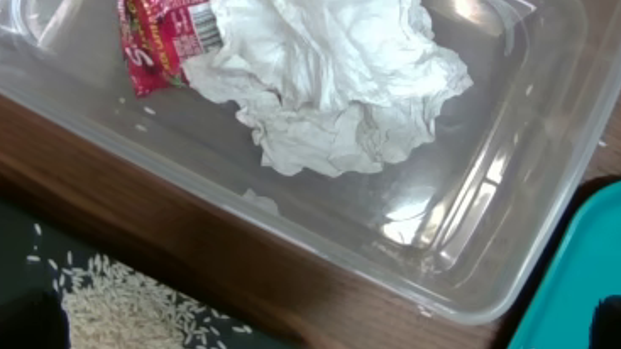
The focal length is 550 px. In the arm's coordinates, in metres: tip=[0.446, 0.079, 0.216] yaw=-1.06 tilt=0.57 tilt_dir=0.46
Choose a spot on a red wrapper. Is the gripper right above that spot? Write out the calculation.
Red wrapper: pixel (164, 11)
Where the gripper would land: (314, 243)
Gap right in the image ≈ -0.082 m
Gap up in the image ≈ 0.117 m
Image right, in the arm's axes = (cos(yaw), sin(yaw)) = (cos(-1.06), sin(-1.06)) = (0.489, -0.872)
Image up, in the arm's axes = (-sin(yaw), cos(yaw)) = (0.872, 0.489)
Move = gap right · image right + gap up · image up = -0.082 · (0.489, -0.872) + 0.117 · (0.872, 0.489) = (0.062, 0.129) m
New position = tip + move = (0.446, 0.079) + (0.062, 0.129) = (0.508, 0.208) m
Length of the move = √(0.062² + 0.129²) = 0.143 m
Lined up (within 0.02 m)? 0.143 ≥ 0.02, so no
